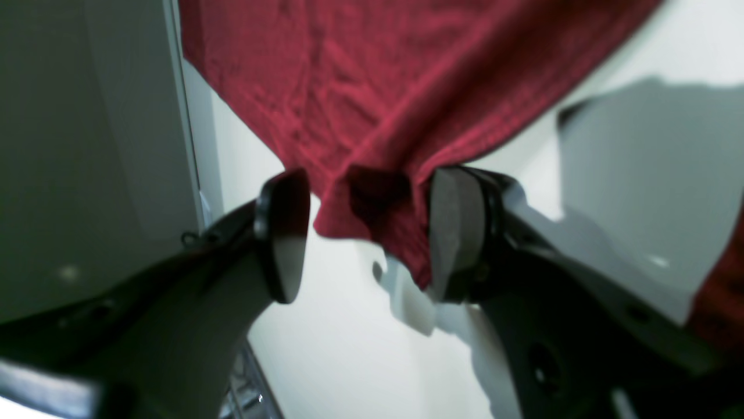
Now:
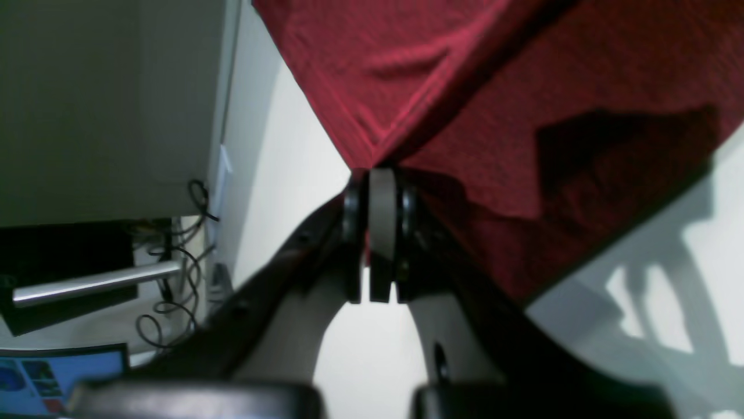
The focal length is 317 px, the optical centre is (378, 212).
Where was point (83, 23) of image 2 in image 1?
out of view
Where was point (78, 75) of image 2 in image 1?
out of view
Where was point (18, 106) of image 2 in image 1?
out of view
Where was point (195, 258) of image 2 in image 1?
hidden
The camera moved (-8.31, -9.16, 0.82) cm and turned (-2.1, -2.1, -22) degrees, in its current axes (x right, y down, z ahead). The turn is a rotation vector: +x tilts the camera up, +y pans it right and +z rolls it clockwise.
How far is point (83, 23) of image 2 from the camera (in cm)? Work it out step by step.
In image 1: out of view, so can't triangulate
Depth ≈ 40.4 cm
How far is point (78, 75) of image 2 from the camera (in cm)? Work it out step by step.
In image 1: out of view, so can't triangulate
Depth ≈ 43.8 cm
